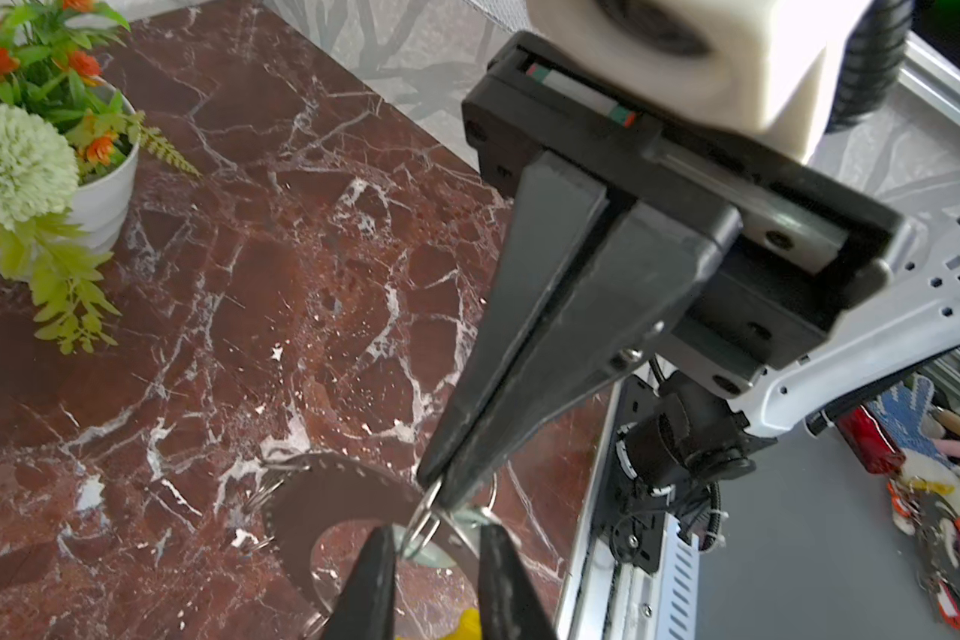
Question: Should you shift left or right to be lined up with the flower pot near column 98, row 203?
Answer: Left, that's it.

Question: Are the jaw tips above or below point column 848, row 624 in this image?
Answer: In the image, the jaw tips are above point column 848, row 624.

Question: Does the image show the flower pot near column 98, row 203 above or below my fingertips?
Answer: The flower pot near column 98, row 203 appears above the fingertips in the image.

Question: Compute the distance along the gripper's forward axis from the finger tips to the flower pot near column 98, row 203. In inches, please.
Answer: Approximately 11 inches.

